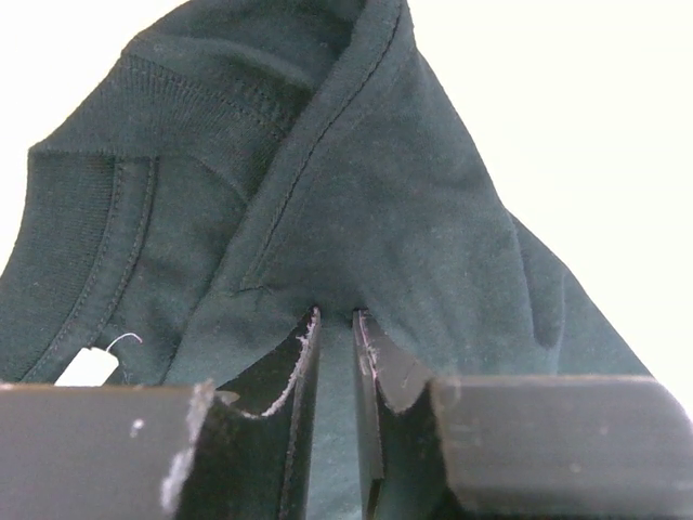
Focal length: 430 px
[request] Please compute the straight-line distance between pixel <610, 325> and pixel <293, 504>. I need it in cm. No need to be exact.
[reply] approximately 20 cm
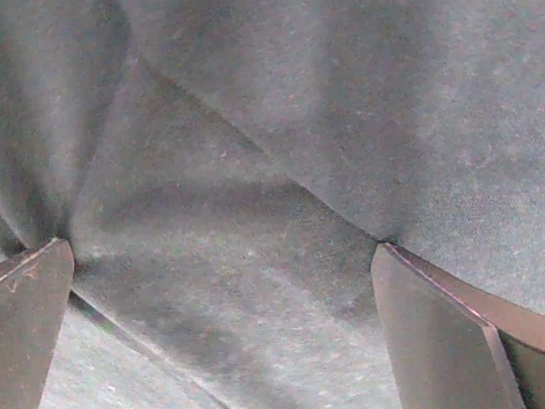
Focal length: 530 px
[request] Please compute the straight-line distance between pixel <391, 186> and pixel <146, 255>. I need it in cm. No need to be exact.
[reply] approximately 7 cm
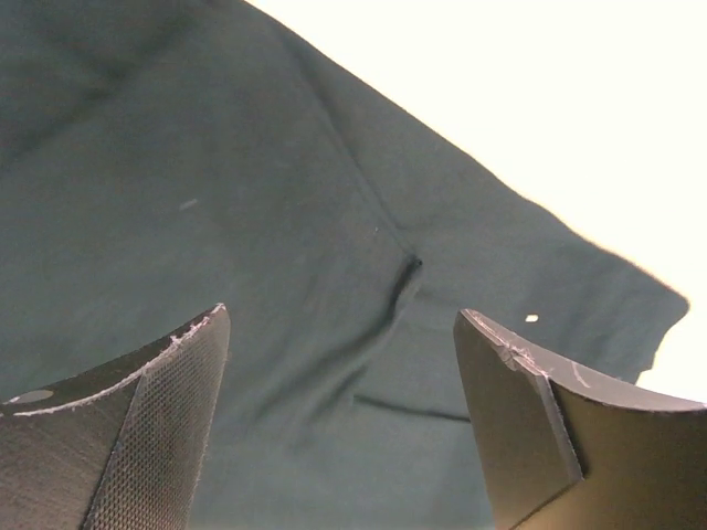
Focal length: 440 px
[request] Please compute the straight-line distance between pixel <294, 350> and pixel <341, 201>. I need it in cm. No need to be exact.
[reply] approximately 9 cm
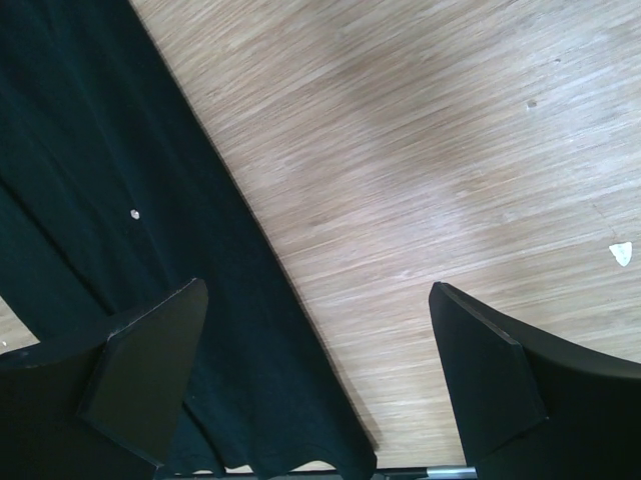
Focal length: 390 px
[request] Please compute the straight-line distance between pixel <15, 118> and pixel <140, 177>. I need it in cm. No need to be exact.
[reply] approximately 10 cm
